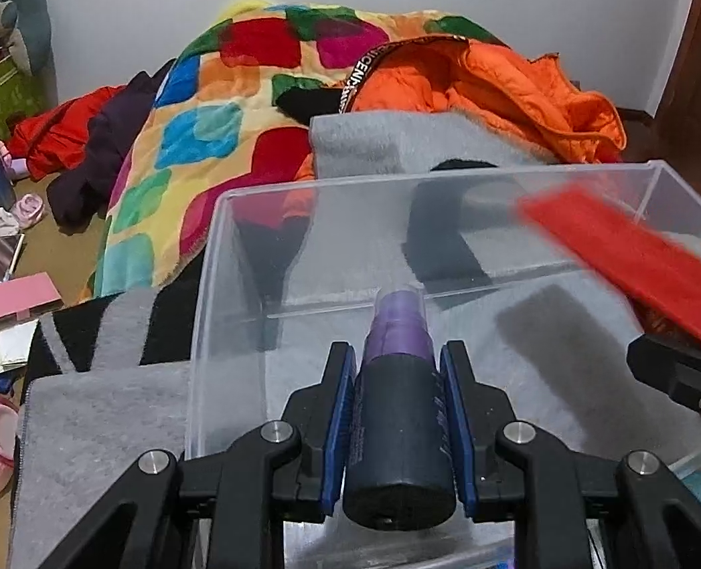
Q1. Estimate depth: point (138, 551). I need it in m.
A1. About 0.047 metres.

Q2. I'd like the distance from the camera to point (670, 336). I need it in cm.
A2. About 10.8 centimetres.

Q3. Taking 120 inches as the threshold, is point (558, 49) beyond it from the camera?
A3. No.

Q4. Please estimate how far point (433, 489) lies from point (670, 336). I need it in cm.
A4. About 10.1 centimetres.

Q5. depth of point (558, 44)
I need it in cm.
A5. About 153.2 centimetres.

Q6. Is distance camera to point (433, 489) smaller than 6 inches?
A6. Yes.

